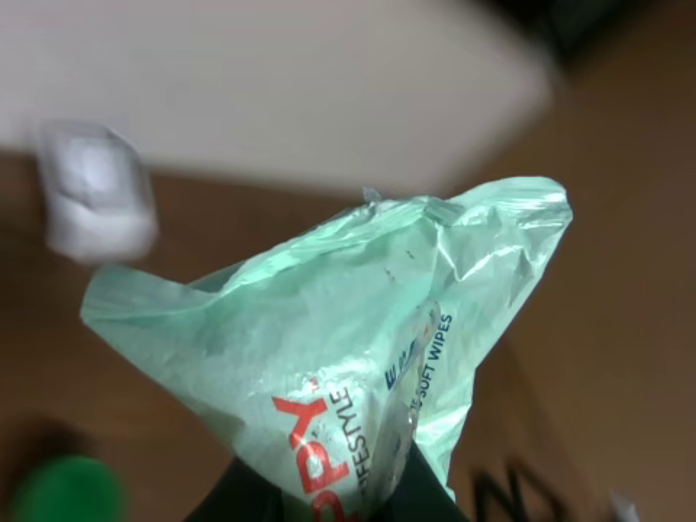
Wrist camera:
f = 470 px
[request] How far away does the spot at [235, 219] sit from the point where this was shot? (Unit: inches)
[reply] The camera is 27.7 inches from the spot at [235, 219].
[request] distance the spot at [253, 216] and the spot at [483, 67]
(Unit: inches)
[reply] They're about 18.0 inches apart.
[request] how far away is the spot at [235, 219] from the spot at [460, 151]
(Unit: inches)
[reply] 21.9 inches or so.
